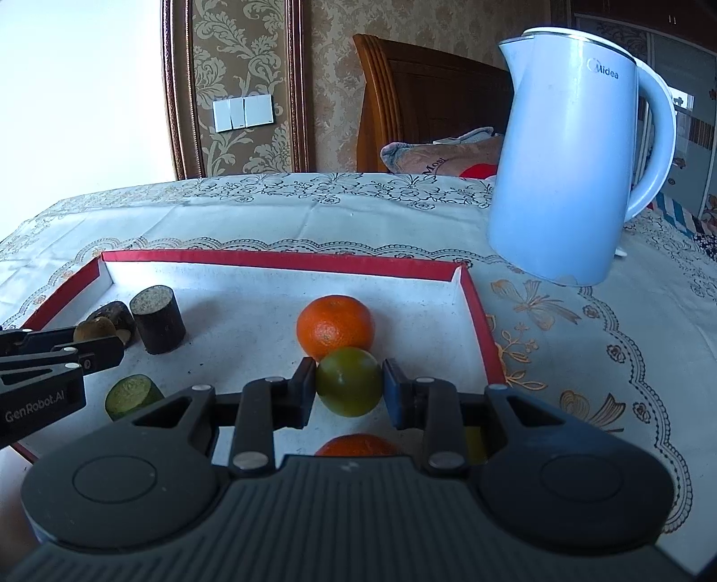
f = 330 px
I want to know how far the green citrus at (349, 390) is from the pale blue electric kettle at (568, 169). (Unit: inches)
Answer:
10.0 in.
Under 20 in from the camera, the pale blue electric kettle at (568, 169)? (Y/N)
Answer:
Y.
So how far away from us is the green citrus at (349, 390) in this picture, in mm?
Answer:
126 mm.
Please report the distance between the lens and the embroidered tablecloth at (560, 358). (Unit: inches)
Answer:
7.4 in.
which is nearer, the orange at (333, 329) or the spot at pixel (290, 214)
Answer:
The orange at (333, 329).
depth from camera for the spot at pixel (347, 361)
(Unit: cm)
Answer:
13.0 cm.
